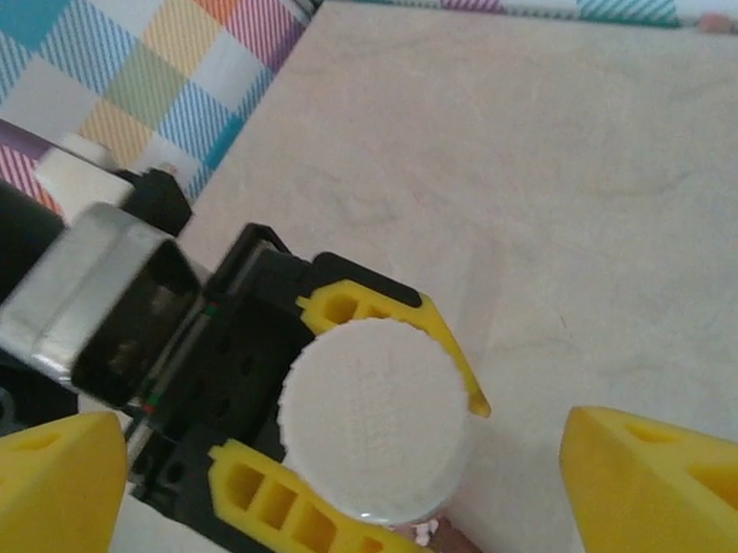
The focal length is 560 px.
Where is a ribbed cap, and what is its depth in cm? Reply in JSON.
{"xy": [378, 420], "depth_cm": 11.7}
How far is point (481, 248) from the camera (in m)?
0.47
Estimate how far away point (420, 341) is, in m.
0.12
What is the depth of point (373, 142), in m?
0.61
